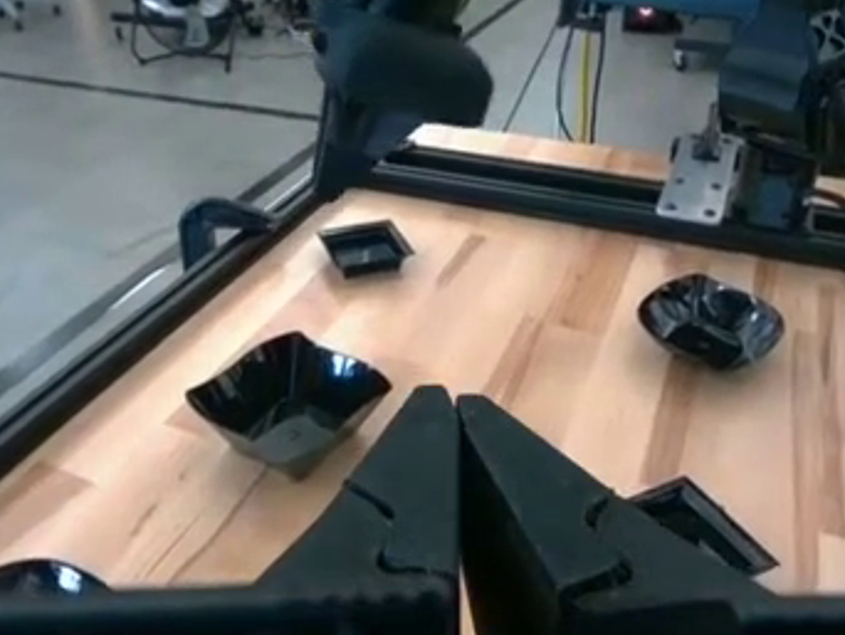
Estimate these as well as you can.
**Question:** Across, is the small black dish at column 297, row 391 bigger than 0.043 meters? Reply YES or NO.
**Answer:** YES

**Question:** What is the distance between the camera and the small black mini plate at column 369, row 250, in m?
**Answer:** ~0.619 meters

